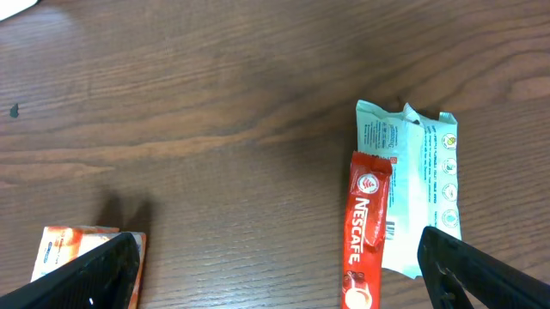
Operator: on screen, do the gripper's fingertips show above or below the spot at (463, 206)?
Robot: below
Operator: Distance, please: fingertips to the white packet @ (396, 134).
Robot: around 16.5 centimeters
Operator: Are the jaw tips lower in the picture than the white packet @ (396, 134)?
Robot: yes
